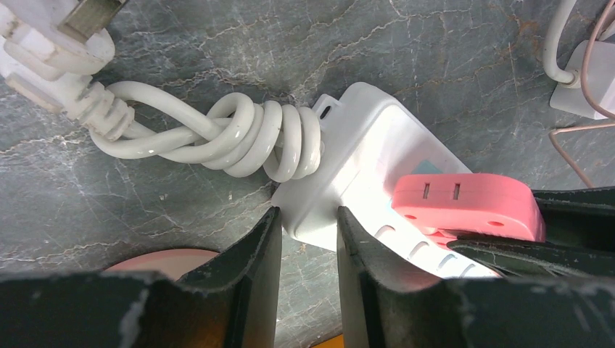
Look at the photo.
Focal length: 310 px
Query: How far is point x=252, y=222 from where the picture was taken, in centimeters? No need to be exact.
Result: Roughly 17 cm.
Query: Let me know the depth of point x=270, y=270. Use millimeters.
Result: The depth is 102 mm.
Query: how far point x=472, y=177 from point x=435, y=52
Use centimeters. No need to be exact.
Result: I get 8 cm.
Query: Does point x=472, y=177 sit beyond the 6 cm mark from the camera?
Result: yes
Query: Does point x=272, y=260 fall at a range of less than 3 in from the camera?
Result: no
